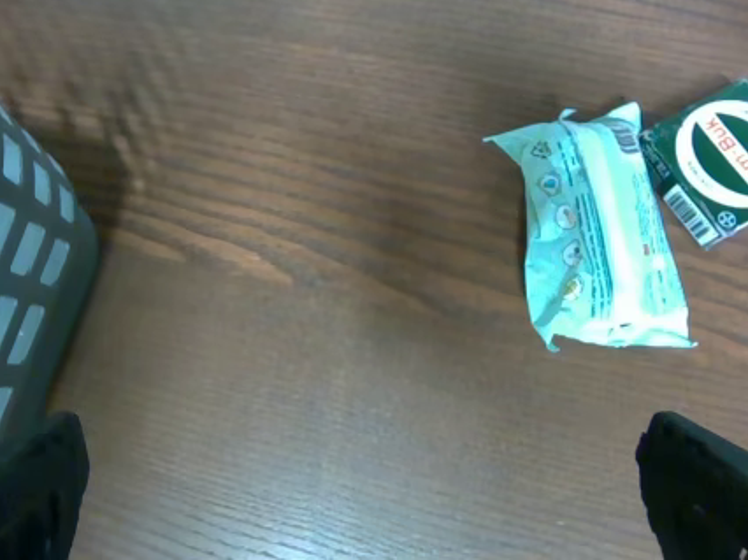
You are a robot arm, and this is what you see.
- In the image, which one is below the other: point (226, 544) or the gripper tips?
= point (226, 544)
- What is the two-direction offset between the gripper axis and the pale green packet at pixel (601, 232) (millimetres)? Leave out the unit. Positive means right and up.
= [109, -35]
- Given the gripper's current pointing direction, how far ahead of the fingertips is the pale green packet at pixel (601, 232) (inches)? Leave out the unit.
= 6.4
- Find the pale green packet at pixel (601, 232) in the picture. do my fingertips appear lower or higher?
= lower
